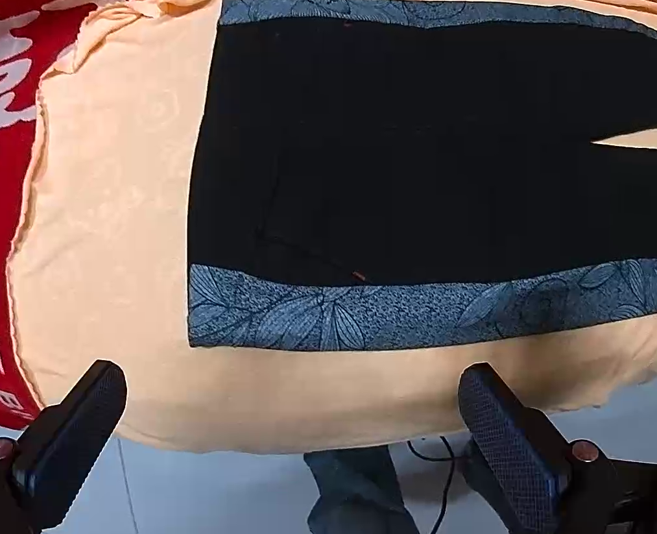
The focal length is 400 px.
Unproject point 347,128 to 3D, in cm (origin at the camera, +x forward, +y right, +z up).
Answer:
(36.8, 2.0, 13.2)

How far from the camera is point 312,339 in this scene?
0.348m

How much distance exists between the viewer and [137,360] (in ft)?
1.173

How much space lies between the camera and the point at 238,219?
1.171 ft

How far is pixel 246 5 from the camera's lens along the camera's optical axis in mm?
406

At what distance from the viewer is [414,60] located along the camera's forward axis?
382 millimetres

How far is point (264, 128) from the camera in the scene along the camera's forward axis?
0.372m

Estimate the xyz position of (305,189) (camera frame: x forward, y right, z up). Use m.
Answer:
(0.358, -0.021, 0.070)

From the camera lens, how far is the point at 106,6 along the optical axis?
1.363 ft

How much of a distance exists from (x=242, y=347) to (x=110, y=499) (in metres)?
0.960

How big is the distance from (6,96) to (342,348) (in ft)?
2.016

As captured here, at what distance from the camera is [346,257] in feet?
1.144

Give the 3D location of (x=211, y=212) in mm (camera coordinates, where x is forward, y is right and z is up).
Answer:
(361, -109, 51)

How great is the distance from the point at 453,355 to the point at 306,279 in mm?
150

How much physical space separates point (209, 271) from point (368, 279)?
14.1 cm

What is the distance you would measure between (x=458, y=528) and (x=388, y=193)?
98.1 cm

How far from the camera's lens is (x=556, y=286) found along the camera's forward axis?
334mm

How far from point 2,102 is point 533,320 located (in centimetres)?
75.9
